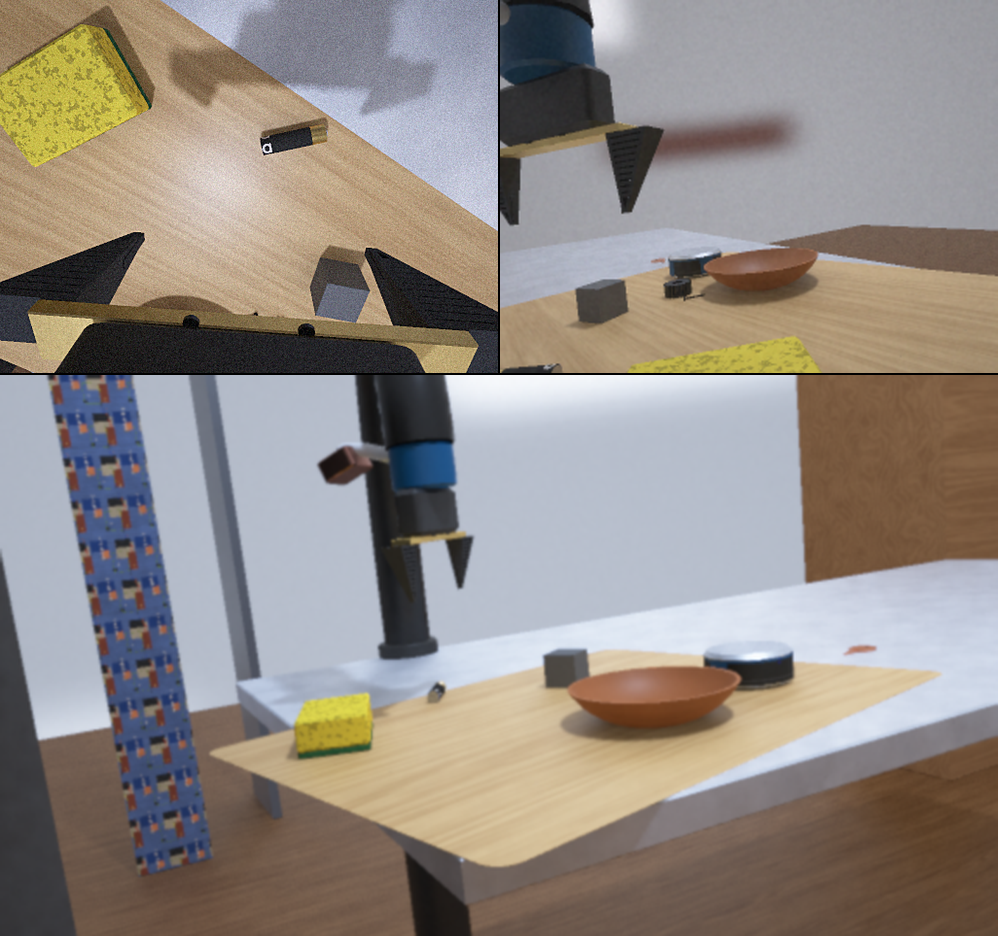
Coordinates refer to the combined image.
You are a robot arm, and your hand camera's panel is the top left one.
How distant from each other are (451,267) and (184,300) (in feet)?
0.851

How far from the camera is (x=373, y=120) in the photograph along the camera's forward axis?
23.6cm

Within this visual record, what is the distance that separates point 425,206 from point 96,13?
0.980 ft

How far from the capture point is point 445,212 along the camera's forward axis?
0.861 ft

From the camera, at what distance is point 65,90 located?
205 millimetres

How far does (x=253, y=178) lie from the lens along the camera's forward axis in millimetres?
258

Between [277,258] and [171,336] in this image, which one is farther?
[277,258]

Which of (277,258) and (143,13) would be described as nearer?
(143,13)

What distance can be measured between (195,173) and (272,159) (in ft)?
0.217

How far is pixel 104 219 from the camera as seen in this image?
281 millimetres

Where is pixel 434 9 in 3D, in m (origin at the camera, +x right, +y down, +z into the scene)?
(0.126, -0.120, 0.206)

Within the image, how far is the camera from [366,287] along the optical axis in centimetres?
25.7

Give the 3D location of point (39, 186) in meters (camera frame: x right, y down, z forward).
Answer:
(-0.186, 0.000, 0.271)

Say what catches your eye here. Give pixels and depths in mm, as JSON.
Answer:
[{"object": "battery", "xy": [294, 139], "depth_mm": 230}, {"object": "sponge", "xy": [68, 94], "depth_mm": 206}, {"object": "block", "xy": [339, 289], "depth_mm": 254}]

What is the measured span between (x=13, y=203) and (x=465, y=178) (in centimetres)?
39.5

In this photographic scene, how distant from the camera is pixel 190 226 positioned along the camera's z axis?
28.0 cm

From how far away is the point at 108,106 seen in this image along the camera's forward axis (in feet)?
0.682

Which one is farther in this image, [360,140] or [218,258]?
[218,258]
